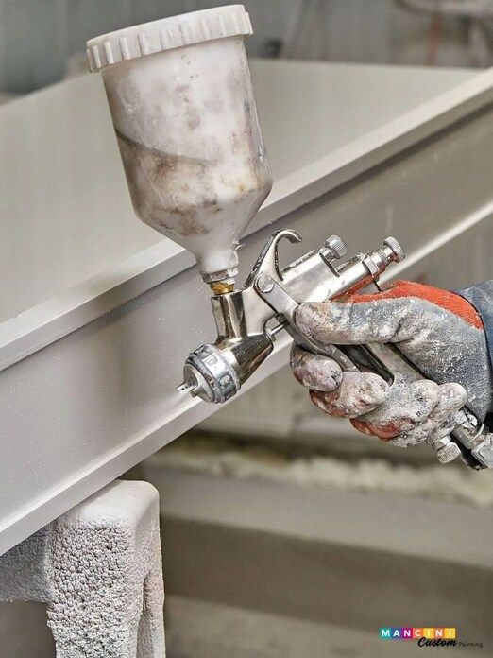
**Question:** How wide is the paint cup at (188, 129) where the fingers would close on it? Use a full sentence.
**Answer:** The paint cup at (188, 129) is approximately 8.5 cm in width.

**Question:** How wide is the paint-splattered glove at (419, 339) where the fingers would close on it? Use a full sentence.
**Answer:** The paint-splattered glove at (419, 339) is approximately 10.4 cm in width.

**Question:** Along whichever side is longest, how long is the ribbed cup lid at (168, 35)? Use a full sentence.
**Answer:** In real life, the ribbed cup lid at (168, 35) is about 9.7 cm long.

**Question:** Along its longest axis, how long is the paint cup at (188, 129)? Use a full sentence.
**Answer:** The overall length of the paint cup at (188, 129) works out to 15.9 cm.

